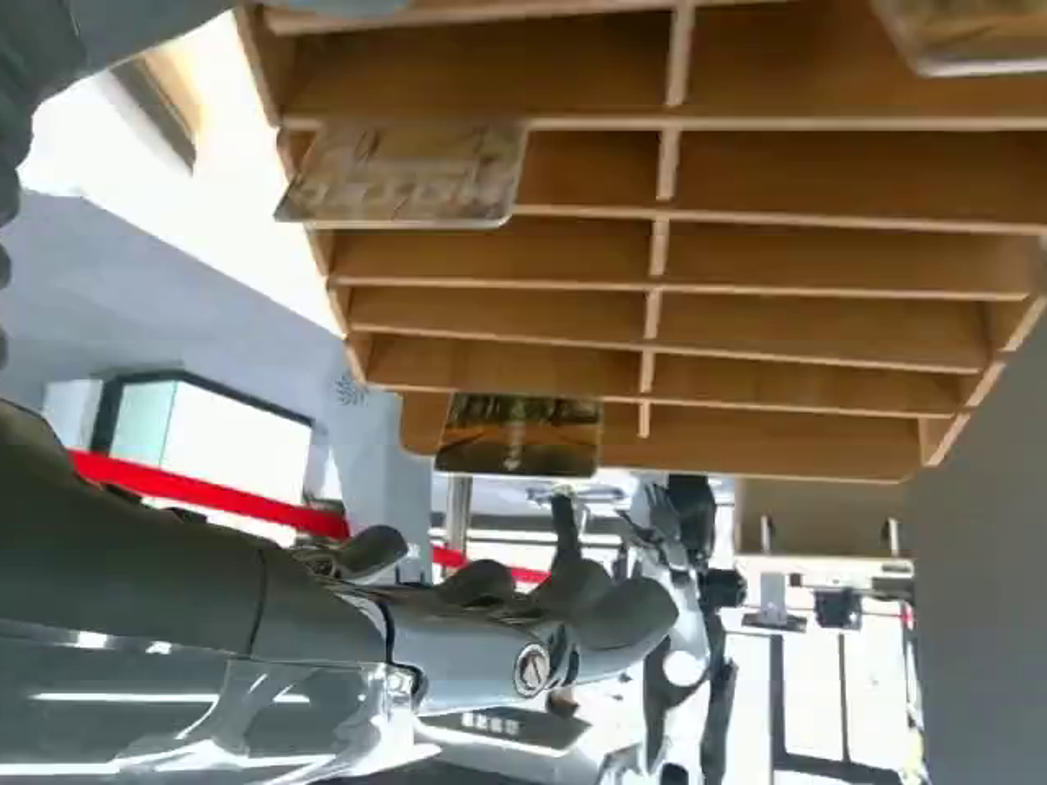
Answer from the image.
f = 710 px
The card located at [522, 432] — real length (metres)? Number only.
0.056
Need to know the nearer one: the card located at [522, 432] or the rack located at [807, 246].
rack
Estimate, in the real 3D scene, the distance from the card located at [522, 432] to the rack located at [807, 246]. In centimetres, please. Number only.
10.8
